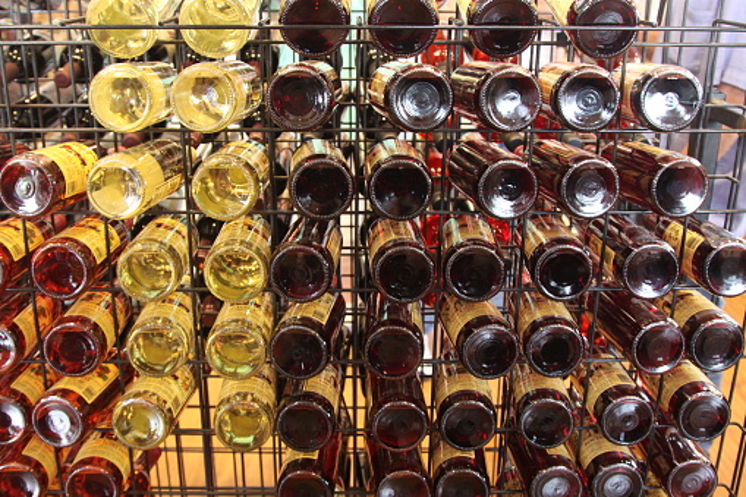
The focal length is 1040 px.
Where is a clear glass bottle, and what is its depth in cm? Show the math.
Position in the image: (239, 260)
Endpoints: (224, 299), (255, 216)
Size in pixels = sqrt((255 - 224)^2 + (299 - 216)^2) = 89 px
True size: about 10.9 cm
Distance from the camera = focal length * true size / size in pixels = 1040 * 10.9 / 89 = 127.4 cm
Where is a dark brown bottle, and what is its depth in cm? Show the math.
Position in the image: (658, 178)
Endpoints: (601, 151), (704, 200)
Size in pixels = sqrt((704 - 601)^2 + (200 - 151)^2) = 114 px
True size: about 13.4 cm
Distance from the camera = focal length * true size / size in pixels = 1040 * 13.4 / 114 = 122.2 cm
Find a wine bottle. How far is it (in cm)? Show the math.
Position in the image: (138, 178)
Endpoints: (91, 201), (194, 150)
Size in pixels = sqrt((194 - 91)^2 + (201 - 150)^2) = 115 px
True size: about 13.6 cm
Distance from the camera = focal length * true size / size in pixels = 1040 * 13.6 / 115 = 123.0 cm
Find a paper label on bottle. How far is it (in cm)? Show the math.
Position in the image: (90, 381)
Endpoints: (54, 389), (117, 374)
Size in pixels = sqrt((117 - 54)^2 + (389 - 374)^2) = 65 px
True size: about 8.3 cm
Distance from the camera = focal length * true size / size in pixels = 1040 * 8.3 / 65 = 132.8 cm
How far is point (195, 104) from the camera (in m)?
1.217
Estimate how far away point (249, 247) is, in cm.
123.7
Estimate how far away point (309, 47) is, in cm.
119.7
